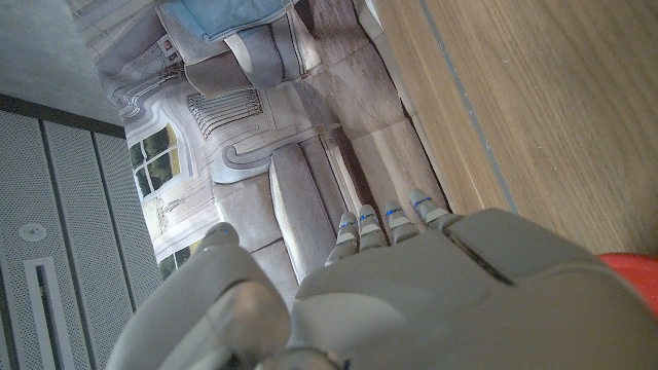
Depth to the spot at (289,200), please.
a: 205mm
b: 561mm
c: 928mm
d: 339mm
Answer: b
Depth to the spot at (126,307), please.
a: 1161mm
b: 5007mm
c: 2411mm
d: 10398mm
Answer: a
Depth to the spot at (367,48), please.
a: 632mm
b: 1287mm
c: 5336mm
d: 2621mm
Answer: a
